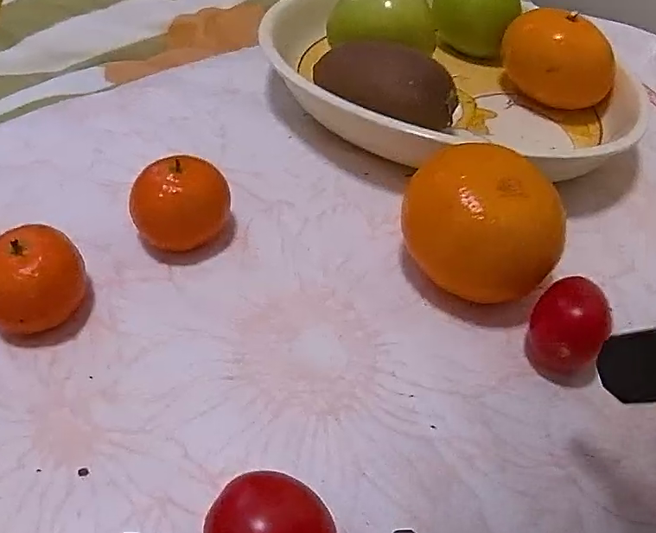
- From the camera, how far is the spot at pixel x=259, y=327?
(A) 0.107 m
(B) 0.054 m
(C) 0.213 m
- (C) 0.213 m
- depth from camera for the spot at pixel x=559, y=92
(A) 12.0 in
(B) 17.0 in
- (A) 12.0 in
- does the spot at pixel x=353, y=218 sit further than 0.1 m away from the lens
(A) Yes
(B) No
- (A) Yes
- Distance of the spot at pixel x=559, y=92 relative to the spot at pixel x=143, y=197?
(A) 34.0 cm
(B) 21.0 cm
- (B) 21.0 cm
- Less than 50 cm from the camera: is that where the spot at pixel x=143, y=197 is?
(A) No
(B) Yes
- (B) Yes
